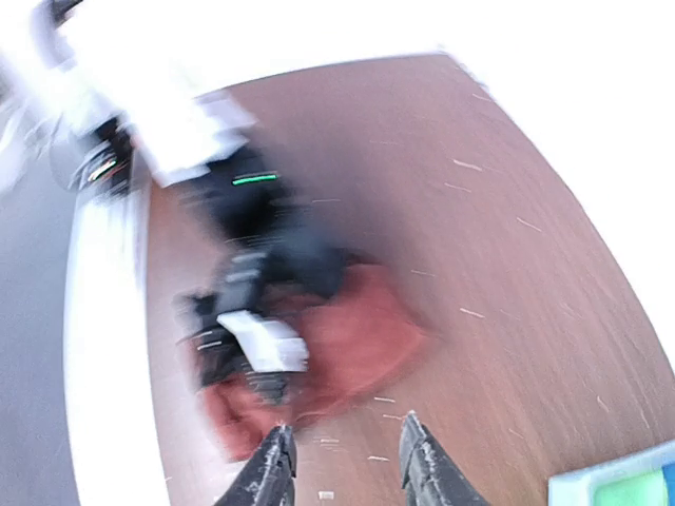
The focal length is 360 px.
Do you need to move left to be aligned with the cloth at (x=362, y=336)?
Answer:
No
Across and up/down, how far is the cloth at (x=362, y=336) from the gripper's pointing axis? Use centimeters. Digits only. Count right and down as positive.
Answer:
1.9, 16.0
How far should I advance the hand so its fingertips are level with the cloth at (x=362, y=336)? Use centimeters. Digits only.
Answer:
26.1
